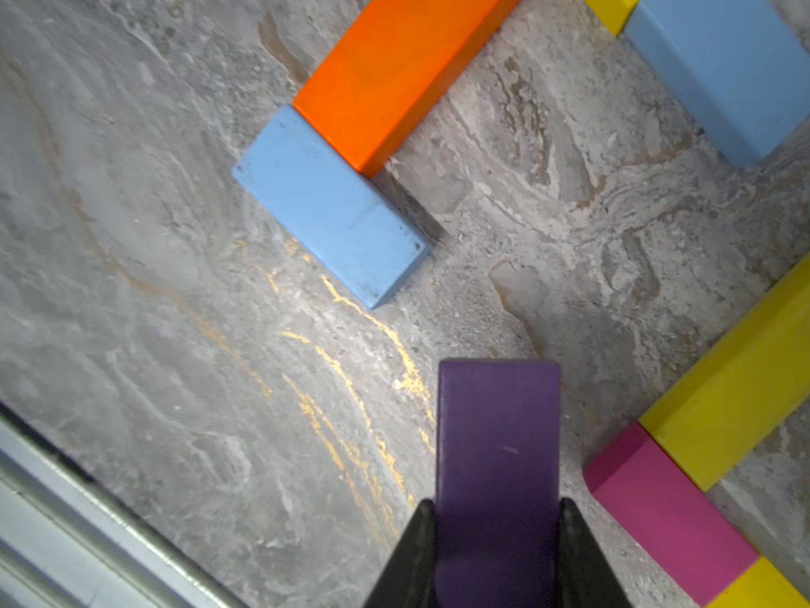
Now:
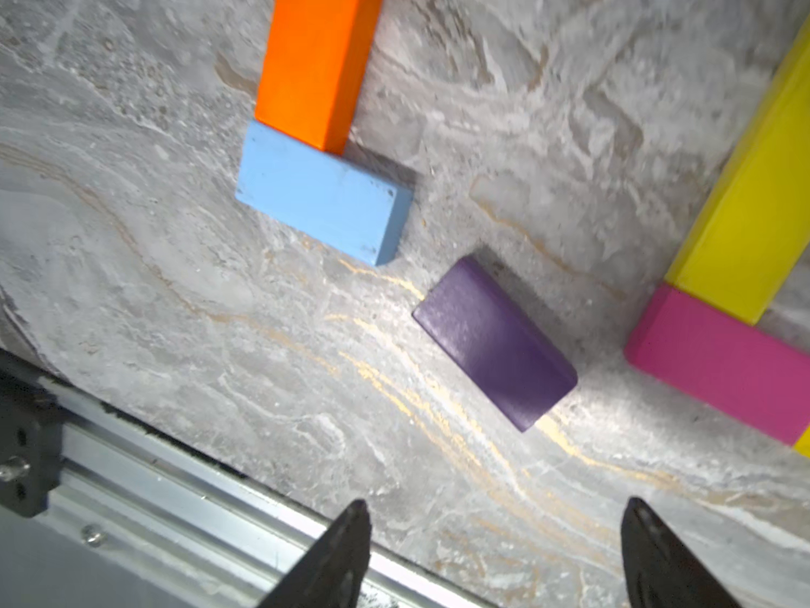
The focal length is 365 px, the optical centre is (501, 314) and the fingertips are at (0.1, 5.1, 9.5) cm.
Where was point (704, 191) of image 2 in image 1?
[692, 357]
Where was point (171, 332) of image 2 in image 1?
[61, 276]
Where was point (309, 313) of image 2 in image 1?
[264, 322]
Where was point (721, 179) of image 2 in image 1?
[710, 354]
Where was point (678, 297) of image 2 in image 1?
[652, 447]
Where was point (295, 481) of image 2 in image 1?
[163, 505]
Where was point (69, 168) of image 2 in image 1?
[0, 29]
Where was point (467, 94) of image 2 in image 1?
[520, 183]
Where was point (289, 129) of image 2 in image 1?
[329, 134]
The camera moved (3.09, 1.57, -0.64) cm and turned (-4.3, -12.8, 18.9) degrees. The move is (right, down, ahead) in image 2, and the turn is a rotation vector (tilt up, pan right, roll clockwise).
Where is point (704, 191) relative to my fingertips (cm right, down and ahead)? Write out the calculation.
In image 1: (692, 357)
Lens distortion: small
Without the rotation = (692, 357) rotated by (4.3, 12.8, -18.9) degrees = (810, 245)
Parallax in x = 810 − 704 = 106 px
Pixels from centre = 810 − 501 = 309 px
Depth = (focal length × move right − pixels from centre × move ahead) / parallax = (365 × 3.09 − 309 × (-0.64)) / 106 = (1127.85 − (-197.76)) / 106 = 1325.61 / 106 = 12.5 cm
Right of the camera ≈ 6.9 cm
Down from the camera ≈ -3.9 cm
From the fingertips = (right, down, depth) − fingertips = (6.9, -3.9, 12.5) − (0.1, 5.1, 9.5) = (6.8, -9.0, 3.0) cm
Would closing now pinch that exact spot? no
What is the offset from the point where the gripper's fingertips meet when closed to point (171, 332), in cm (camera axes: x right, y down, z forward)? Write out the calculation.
In image 1: (61, 276)
Lens distortion: small
Without the rotation = (61, 276) rotated by (4.3, 12.8, -18.9) degrees = (225, 364)
Parallax in x = 225 − 171 = 54 px
Pixels from centre = 225 − 501 = -276 px
Depth = (focal length × move right − pixels from centre × move ahead) / parallax = (365 × 3.09 − (-276) × (-0.64)) / 54 = (1127.85 − 176.64) / 54 = 951.21 / 54 = 17.6 cm
Right of the camera = (x − centre x) × depth / focal length = (171 − 501) × 17.6 / 365 = -15.9 cm
Down from the camera = (y − centre y) × depth / focal length = (332 − 314) × 17.6 / 365 = 0.9 cm
From the fingertips = (right, down, depth) − fingertips = (-15.9, 0.9, 17.6) − (0.1, 5.1, 9.5) = (-16.0, -4.2, 8.1) cm
Would closing now pinch that exact spot? no
